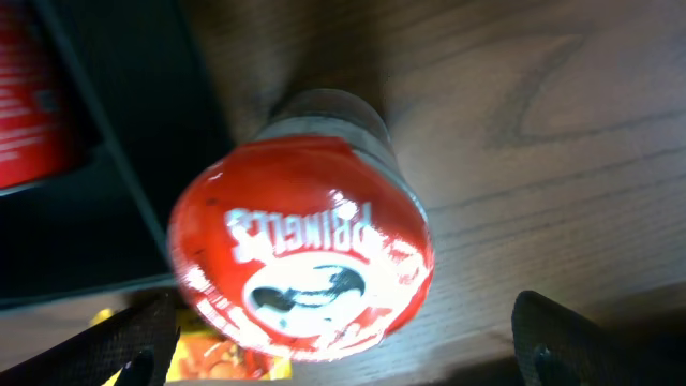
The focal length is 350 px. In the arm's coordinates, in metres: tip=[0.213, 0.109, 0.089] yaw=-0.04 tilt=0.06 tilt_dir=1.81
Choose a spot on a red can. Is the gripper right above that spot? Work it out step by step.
Red can: at (301, 250)
Going straight down, the gripper lands at: (339, 319)
Offset right in the image: about -0.009 m
Offset up in the image: about 0.024 m
Image right, in the arm's axes = (cos(yaw), sin(yaw)) = (cos(-0.04), sin(-0.04)) = (0.999, -0.040)
Image up, in the arm's axes = (-sin(yaw), cos(yaw)) = (0.040, 0.999)
Move = offset right * image right + offset up * image up = -0.009 * (0.999, -0.040) + 0.024 * (0.040, 0.999) = (-0.008, 0.024) m
New position = tip + move = (0.213, 0.109) + (-0.008, 0.024) = (0.205, 0.133) m
Distance to move = sqrt((-0.008)^2 + 0.024^2) = 0.025 m
Lined up (within 0.02 m)? 0.025 >= 0.02, so no
